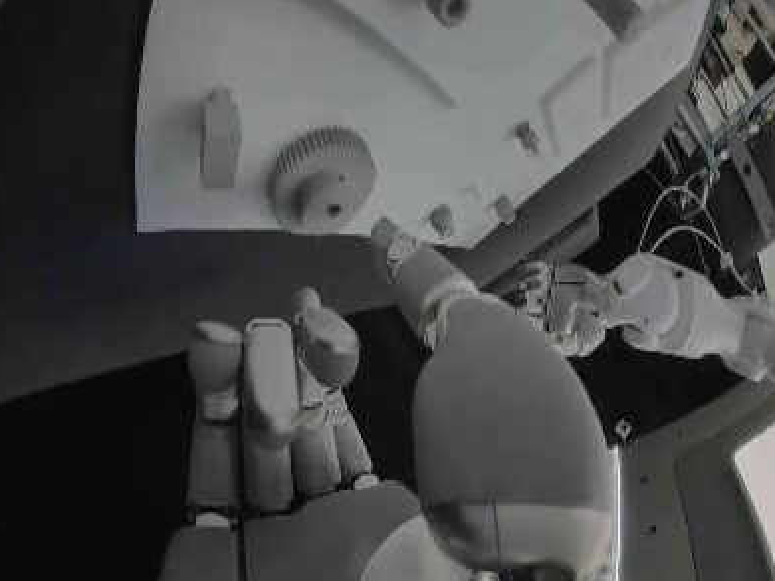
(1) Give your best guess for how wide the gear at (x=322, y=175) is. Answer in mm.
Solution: 58
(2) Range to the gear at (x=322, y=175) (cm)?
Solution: 12.4
